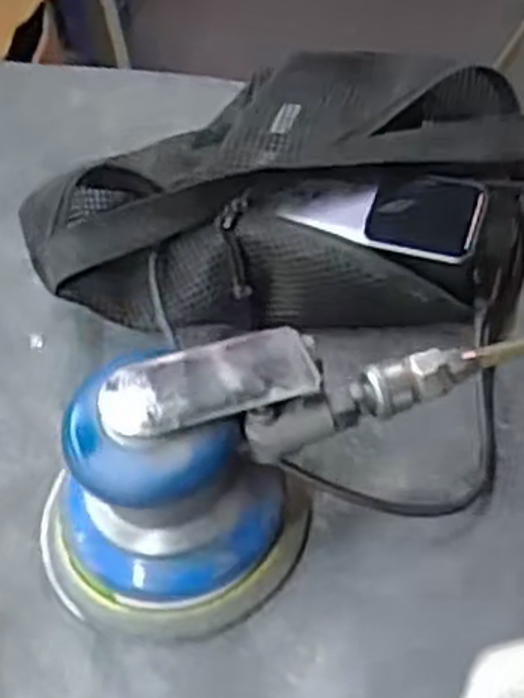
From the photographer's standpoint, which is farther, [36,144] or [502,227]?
[36,144]

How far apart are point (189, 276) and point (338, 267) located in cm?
7.6

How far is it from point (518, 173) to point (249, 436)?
24.3 centimetres

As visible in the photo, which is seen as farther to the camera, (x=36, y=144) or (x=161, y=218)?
(x=36, y=144)

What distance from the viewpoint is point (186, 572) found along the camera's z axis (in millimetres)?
418

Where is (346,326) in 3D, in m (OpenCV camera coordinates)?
(0.044, -0.012, 0.521)

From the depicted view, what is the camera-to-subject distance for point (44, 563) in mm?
453

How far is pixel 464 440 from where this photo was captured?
46.7 cm

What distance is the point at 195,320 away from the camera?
0.511m

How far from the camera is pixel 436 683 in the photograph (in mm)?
405

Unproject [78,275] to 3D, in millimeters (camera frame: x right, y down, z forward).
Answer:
(-92, -37, 504)

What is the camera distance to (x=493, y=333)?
1.681 ft

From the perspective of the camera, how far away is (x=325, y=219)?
1.661 ft

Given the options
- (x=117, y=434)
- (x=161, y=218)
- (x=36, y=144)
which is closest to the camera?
(x=117, y=434)

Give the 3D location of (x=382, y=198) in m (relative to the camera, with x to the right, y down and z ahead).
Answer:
(0.062, -0.077, 0.507)

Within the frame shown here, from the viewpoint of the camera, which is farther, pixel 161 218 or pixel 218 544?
pixel 161 218

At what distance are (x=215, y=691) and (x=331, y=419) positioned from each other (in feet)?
0.392

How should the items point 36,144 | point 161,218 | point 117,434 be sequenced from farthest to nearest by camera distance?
point 36,144 > point 161,218 > point 117,434

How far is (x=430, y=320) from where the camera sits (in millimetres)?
519

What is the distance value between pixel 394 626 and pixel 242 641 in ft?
0.210

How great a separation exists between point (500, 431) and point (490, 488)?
3.6cm

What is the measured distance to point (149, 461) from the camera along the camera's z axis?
389mm

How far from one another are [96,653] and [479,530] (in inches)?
6.86
